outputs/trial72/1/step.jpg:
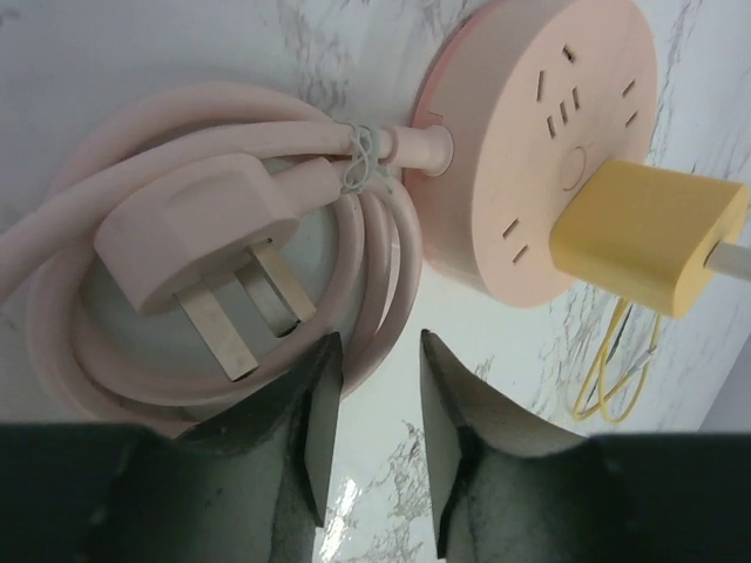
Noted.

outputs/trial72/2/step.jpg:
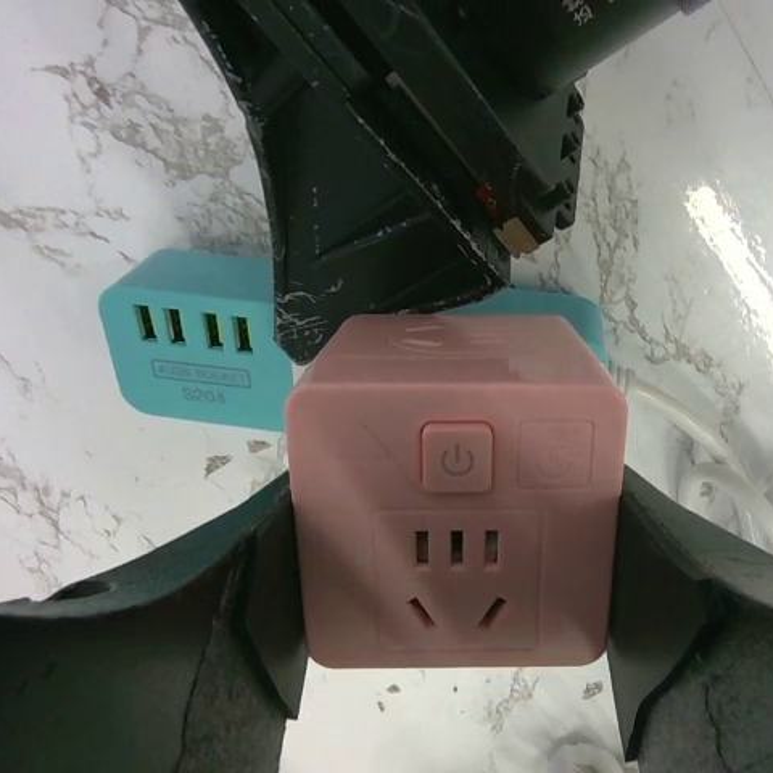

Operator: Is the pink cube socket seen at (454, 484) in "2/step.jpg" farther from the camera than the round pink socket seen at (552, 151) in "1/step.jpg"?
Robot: no
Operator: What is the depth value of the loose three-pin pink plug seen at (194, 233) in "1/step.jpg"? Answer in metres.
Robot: 0.080
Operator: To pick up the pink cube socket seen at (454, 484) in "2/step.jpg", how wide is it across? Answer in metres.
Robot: 0.056
